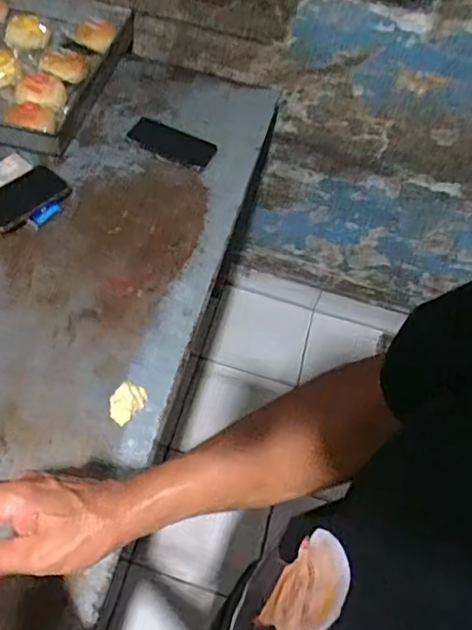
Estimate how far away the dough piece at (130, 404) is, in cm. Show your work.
Endpoints: (141, 386), (110, 418)
Real span ≈ 5.9 cm
Span in the image = √((141 − 110)² + (418 − 386)²) = 45 px
Focal length ≈ 560 px
Depth = focal length × real span / span in the image = 560 × 5.9 / 45 = 73.4 cm
